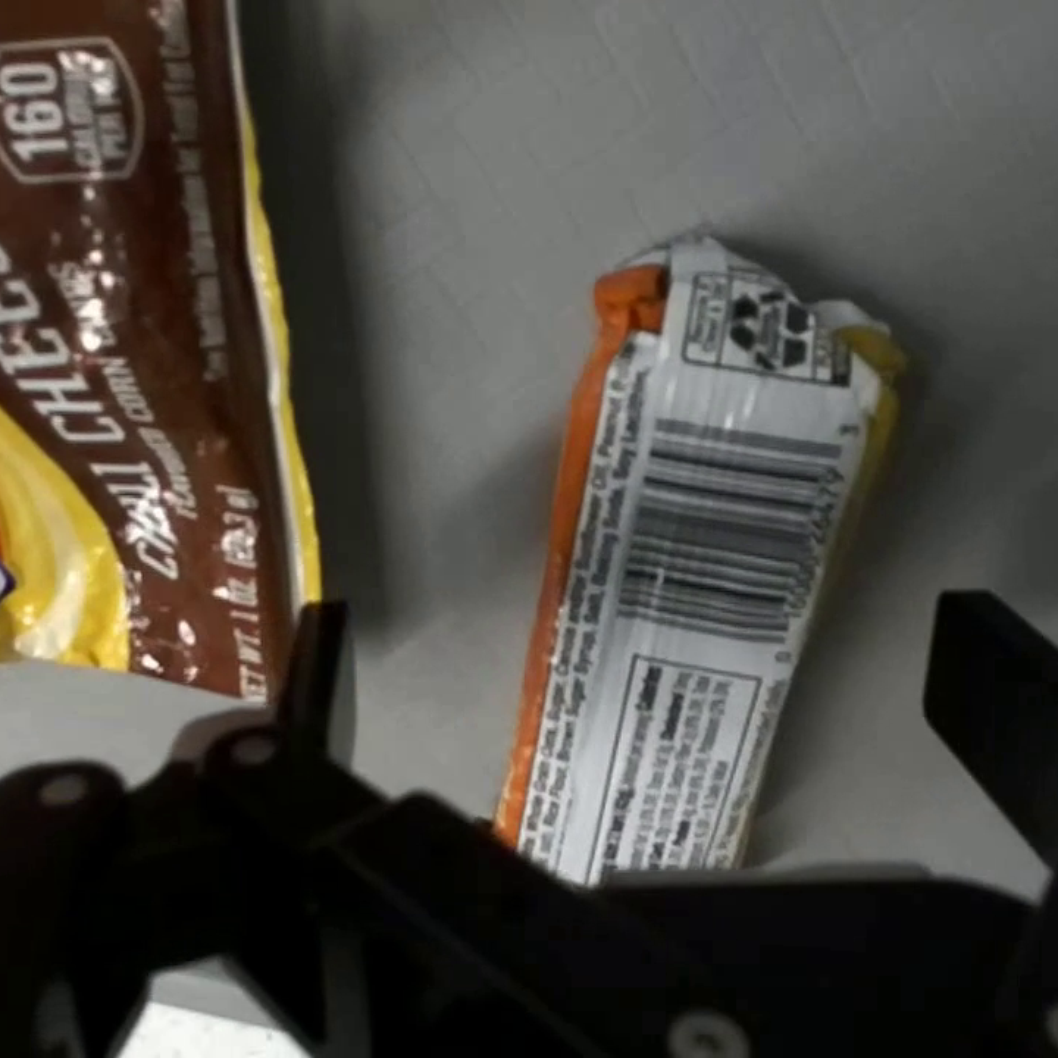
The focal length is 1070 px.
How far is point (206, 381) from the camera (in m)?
0.156
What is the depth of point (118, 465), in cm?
16.7
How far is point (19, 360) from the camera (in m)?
0.155
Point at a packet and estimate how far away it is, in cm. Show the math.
Position in the image: (733, 398)
Endpoints: (550, 542), (817, 595)
Size in pixels = sqrt((817 - 550)^2 + (595 - 542)^2) = 272 px
Physical size ≈ 3.9 cm
Depth = focal length * physical size / size in pixels = 1070 * 3.9 / 272 = 15.3 cm
